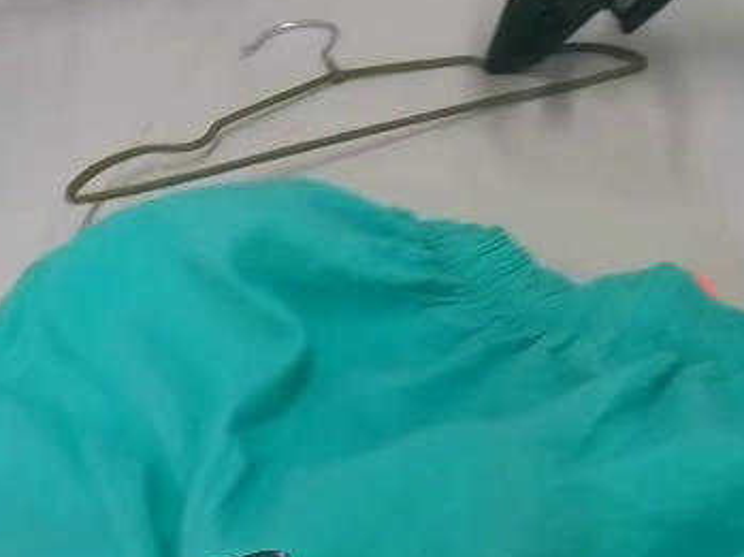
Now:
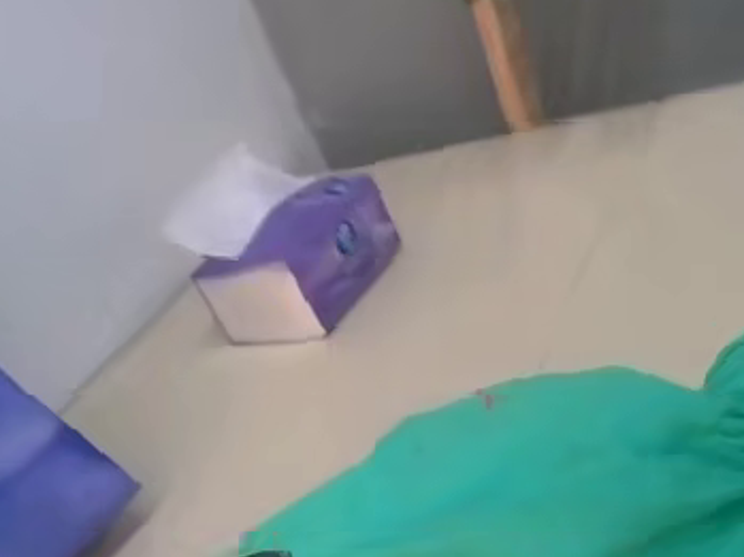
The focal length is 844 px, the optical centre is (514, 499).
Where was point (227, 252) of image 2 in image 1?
out of view
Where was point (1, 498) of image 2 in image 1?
out of view
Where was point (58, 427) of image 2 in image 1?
out of view
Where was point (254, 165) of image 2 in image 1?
out of view
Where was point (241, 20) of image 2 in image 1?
out of view
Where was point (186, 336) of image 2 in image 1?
out of view
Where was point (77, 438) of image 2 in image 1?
out of view
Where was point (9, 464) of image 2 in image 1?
out of view
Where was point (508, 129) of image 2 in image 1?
out of view
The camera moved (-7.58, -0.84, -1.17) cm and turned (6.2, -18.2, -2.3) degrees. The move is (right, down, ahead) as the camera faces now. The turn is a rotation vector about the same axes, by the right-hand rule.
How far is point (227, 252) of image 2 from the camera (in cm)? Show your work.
Same point in image 1: out of view, so can't triangulate
Estimated depth: about 54.9 cm
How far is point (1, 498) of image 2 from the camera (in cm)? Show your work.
Same point in image 1: out of view, so can't triangulate
Estimated depth: about 40.0 cm
